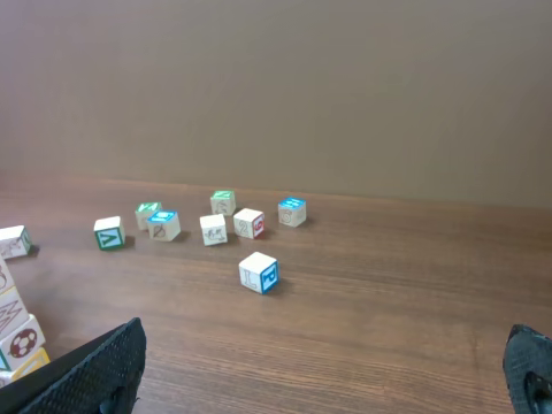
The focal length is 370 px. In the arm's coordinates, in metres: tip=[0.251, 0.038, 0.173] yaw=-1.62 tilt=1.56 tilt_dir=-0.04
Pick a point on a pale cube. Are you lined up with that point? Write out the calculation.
Pale cube: at (212, 222)
Going straight down, the gripper lands: below the image
Gap right in the image ≈ -0.152 m
Gap up in the image ≈ 0.363 m
Image right, in the arm's axes = (cos(yaw), sin(yaw)) = (cos(-1.62), sin(-1.62)) = (-0.049, -0.999)
Image up, in the arm's axes = (-sin(yaw), cos(yaw)) = (0.999, -0.049)
Move = gap right · image right + gap up · image up = -0.152 · (-0.049, -0.999) + 0.363 · (0.999, -0.049) = (0.370, 0.134) m
Target = tip + move = (0.251, 0.038) + (0.370, 0.134) = (0.621, 0.172) m
Distance to move = √(0.370² + 0.134²) = 0.394 m
Lined up (within 0.02 m)? 0.394 ≥ 0.02, so no
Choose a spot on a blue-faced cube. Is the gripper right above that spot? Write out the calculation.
Blue-faced cube: at (258, 266)
Going straight down, the gripper lands: below the image
Gap right in the image ≈ -0.074 m
Gap up in the image ≈ 0.262 m
Image right, in the arm's axes = (cos(yaw), sin(yaw)) = (cos(-1.62), sin(-1.62)) = (-0.049, -0.999)
Image up, in the arm's axes = (-sin(yaw), cos(yaw)) = (0.999, -0.049)
Move = gap right · image right + gap up · image up = -0.074 · (-0.049, -0.999) + 0.262 · (0.999, -0.049) = (0.265, 0.061) m
Target = tip + move = (0.251, 0.038) + (0.265, 0.061) = (0.516, 0.099) m
Distance to move = √(0.265² + 0.061²) = 0.272 m
Lined up (within 0.02 m)? 0.272 ≥ 0.02, so no
